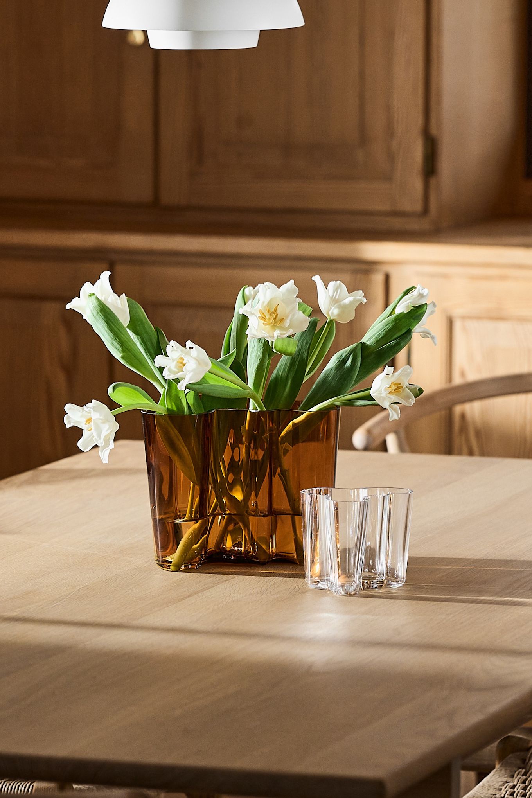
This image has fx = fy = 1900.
<question>i need the depth for the flower bouquet
(in centimetres) Reply in plain English.</question>
<answer>From where the picture was taken, the flower bouquet is about 194 cm away.</answer>
<question>Estimate how far the pendant lamp at [202, 39] lies from the flower bouquet at [243, 412] in the physical scene. (in centimetres) Reply in plain English.</question>
<answer>The estimated distance from the pendant lamp at [202, 39] to the flower bouquet at [243, 412] is 39 cm.</answer>
<question>How far from the camera would you say the amber glass vase at [235, 483] is (centimetres)? Reply in plain English.</question>
<answer>The z-distance from the camera to the amber glass vase at [235, 483] is 195 cm.</answer>
